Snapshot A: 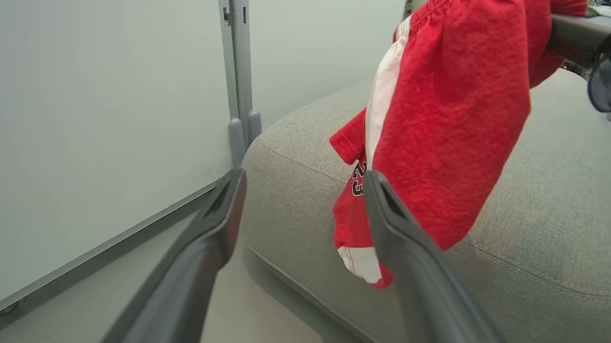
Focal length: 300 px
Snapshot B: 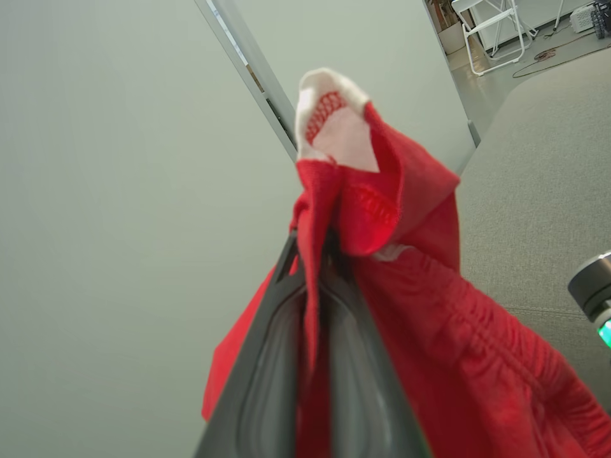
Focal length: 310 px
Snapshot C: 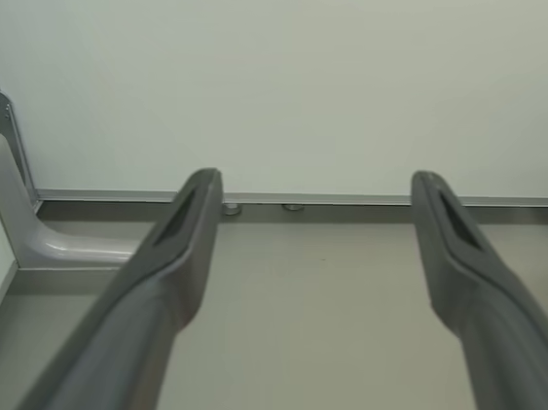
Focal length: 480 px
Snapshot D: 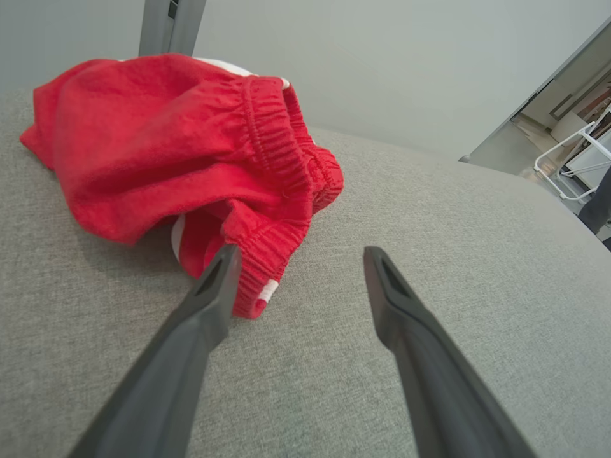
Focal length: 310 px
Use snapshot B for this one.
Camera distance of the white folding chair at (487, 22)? Approximately 276.7 cm.
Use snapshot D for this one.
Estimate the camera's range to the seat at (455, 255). Approximately 31.6 cm.
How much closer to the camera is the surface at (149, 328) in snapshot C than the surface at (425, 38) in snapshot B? 113.3 cm.
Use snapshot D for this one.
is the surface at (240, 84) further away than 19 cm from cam No.
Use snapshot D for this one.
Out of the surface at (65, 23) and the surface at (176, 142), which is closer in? The surface at (176, 142).
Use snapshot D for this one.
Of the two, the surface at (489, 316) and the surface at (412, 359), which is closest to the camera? The surface at (412, 359).
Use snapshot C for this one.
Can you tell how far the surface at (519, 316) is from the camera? Approximately 7.1 cm.
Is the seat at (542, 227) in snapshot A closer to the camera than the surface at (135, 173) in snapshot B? Yes.
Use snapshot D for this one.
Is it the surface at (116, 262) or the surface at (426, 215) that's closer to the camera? The surface at (116, 262).
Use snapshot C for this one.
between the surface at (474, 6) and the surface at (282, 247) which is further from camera The surface at (282, 247).
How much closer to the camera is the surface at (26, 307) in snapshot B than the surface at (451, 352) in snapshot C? 24.4 cm.
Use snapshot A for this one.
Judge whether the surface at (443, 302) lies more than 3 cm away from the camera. Yes.
